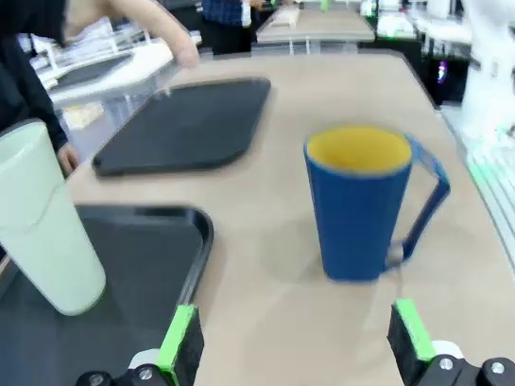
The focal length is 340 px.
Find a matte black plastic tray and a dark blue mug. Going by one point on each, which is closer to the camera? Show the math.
Matte black plastic tray: at (151, 248), depth ≈ 33.4 cm
Dark blue mug: at (359, 245), depth ≈ 25.2 cm
Depths: 25.2 < 33.4
Answer: dark blue mug
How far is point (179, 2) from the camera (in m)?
4.142
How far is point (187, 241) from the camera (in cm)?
33.8
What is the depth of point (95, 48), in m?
3.116
